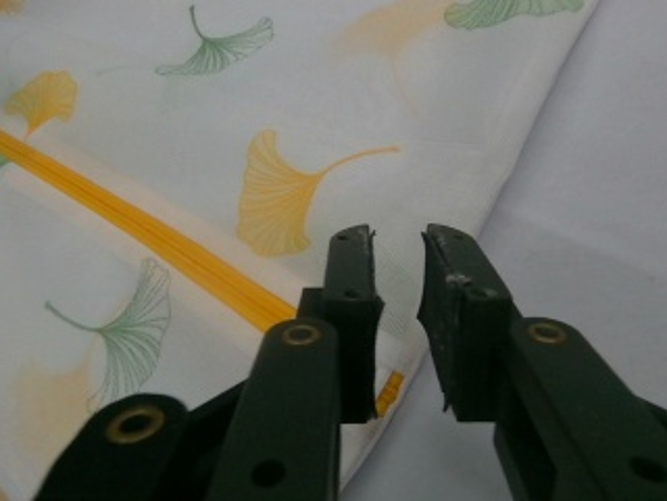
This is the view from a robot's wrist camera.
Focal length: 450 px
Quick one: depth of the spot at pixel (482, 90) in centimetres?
15.7

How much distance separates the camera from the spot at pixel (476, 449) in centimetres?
11.7

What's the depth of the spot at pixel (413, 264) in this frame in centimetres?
13.8

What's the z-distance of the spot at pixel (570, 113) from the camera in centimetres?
14.3

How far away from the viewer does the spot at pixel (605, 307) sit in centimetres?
11.9

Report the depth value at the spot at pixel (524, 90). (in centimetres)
15.2

